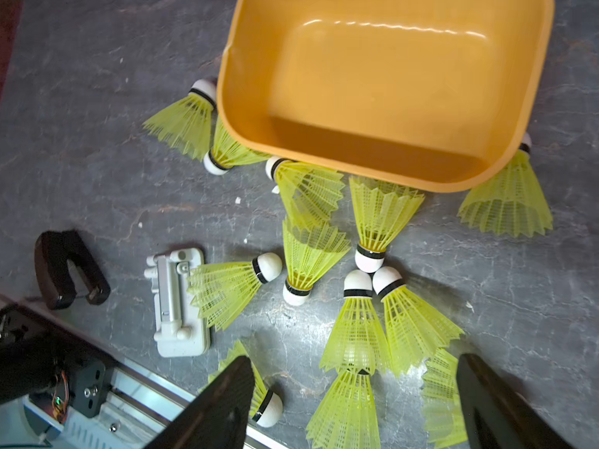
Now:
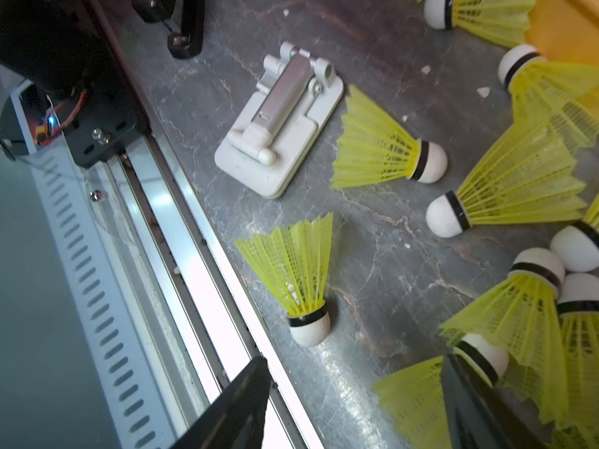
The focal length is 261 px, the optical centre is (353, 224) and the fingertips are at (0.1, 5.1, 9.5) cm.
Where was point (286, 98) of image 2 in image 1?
[170, 290]
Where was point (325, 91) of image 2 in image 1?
[191, 263]
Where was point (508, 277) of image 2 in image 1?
[348, 300]
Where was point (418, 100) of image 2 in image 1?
[245, 224]
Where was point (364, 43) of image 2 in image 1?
[195, 210]
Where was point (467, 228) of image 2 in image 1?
[310, 291]
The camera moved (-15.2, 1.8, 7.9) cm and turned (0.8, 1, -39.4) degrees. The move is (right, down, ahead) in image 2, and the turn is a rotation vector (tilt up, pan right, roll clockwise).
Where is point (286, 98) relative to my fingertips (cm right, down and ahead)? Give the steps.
In image 1: (170, 290)
Lens distortion: small
With the camera's turn undone = (170, 290) rotated by (-0.8, -1, 39.4) degrees = (162, 160)
Shift in x = 162 − 286 = -124 px
Pixels from centre = 162 − 353 = -191 px
Depth = (focal length × move right − pixels from centre × move ahead) / shift = (261 × (-15.2) − (-191) × 7.9) / (-124) = (-3967.2 − (-1508.9)) / (-124) = -2458.3 / (-124) = 19.8 cm
Right of the camera ≈ -5.1 cm
Down from the camera ≈ -8.9 cm
From the fingertips = (right, down, depth) − fingertips = (-5.1, -8.9, 19.8) − (0.1, 5.1, 9.5) = (-5.2, -14.0, 10.3) cm
Is that point where the fingertips would close? no
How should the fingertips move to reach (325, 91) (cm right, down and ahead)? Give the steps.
In image 1: (191, 263)
Lens distortion: small
With the camera's turn undone = (191, 263) rotated by (-0.8, -1, 39.4) degrees = (196, 152)
Shift in x = 196 − 325 = -129 px
Pixels from centre = 196 − 353 = -157 px
Depth = (focal length × move right − pixels from centre × move ahead) / shift = (261 × (-15.2) − (-157) × 7.9) / (-129) = (-3967.2 − (-1240.3)) / (-129) = -2726.9 / (-129) = 21.1 cm
Right of the camera ≈ -2.3 cm
Down from the camera ≈ -10.0 cm
From the fingertips = (right, down, depth) − fingertips = (-2.3, -10.0, 21.1) − (0.1, 5.1, 9.5) = (-2.4, -15.1, 11.6) cm
Is that point where the fingertips would close? no
